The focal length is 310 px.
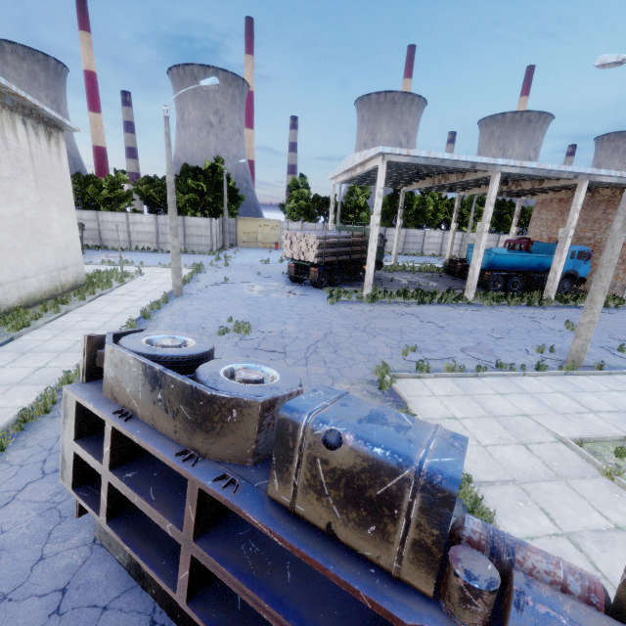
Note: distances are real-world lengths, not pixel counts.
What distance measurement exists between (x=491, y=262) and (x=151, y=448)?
24922mm

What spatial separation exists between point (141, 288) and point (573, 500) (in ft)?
65.2

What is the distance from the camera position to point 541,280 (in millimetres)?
23422

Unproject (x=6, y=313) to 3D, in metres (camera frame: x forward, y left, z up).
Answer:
(12.36, 12.11, -0.02)

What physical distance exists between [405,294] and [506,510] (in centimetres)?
1476

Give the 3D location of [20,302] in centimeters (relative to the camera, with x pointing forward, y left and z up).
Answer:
(1305, 1221, 43)

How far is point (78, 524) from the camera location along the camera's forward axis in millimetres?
4637

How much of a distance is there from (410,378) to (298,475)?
7.84 m

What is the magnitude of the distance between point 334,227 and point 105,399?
138 feet

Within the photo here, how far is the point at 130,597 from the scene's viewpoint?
382 centimetres

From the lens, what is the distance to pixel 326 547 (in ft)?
7.71

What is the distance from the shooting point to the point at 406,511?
6.77ft

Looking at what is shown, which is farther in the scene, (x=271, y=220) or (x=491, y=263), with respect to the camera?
(x=271, y=220)

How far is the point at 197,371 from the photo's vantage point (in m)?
3.64

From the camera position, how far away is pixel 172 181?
50.1ft

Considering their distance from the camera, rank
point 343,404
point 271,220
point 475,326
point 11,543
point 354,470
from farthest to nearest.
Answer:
point 271,220, point 475,326, point 11,543, point 343,404, point 354,470

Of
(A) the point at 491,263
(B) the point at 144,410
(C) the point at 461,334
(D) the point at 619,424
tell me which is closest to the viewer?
(B) the point at 144,410

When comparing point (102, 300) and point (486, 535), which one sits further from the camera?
point (102, 300)

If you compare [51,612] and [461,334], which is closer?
[51,612]

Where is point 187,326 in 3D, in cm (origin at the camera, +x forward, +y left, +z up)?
(1273, 511, -54)

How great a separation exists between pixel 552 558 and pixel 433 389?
7196mm

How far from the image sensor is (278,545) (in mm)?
3021

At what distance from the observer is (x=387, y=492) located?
2137 millimetres
